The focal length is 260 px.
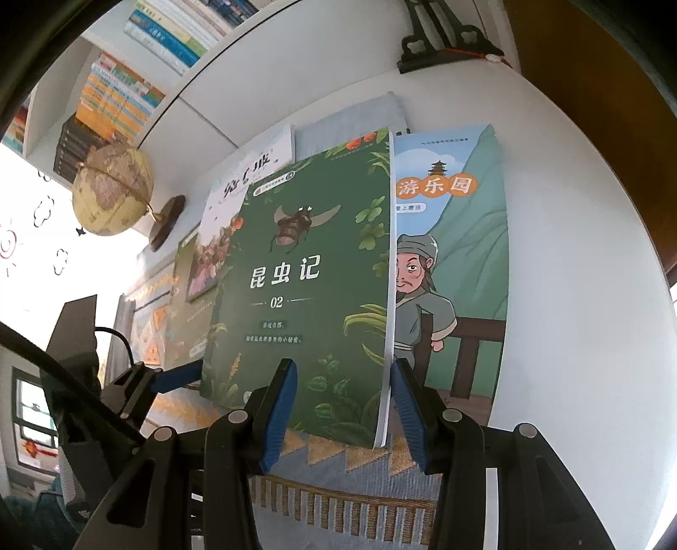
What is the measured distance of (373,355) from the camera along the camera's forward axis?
0.418 feet

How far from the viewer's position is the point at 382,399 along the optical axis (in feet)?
0.389

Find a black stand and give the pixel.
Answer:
(449, 42)

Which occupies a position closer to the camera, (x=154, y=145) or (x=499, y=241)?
(x=499, y=241)

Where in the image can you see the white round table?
(571, 296)

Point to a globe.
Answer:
(112, 191)

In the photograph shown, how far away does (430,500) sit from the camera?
0.096m

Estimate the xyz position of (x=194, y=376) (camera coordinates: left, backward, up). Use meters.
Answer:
(0.128, -0.195, -0.067)

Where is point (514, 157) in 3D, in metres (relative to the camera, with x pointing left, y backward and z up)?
(-0.123, -0.135, 0.101)

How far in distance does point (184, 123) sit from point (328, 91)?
0.272 metres

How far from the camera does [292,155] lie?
0.257 meters

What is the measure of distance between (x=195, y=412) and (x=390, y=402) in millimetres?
194

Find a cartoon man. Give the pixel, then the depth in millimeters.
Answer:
(425,319), 126 millimeters

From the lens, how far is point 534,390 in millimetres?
93

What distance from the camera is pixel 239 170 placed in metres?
0.321

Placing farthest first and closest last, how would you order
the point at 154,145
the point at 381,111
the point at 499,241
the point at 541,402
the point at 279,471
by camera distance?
the point at 154,145, the point at 381,111, the point at 279,471, the point at 499,241, the point at 541,402

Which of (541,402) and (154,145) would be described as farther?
(154,145)

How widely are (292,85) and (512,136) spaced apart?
329mm

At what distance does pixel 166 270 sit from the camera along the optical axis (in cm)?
36.0

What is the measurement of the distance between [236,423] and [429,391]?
0.068 metres

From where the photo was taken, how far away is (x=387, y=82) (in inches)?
9.80
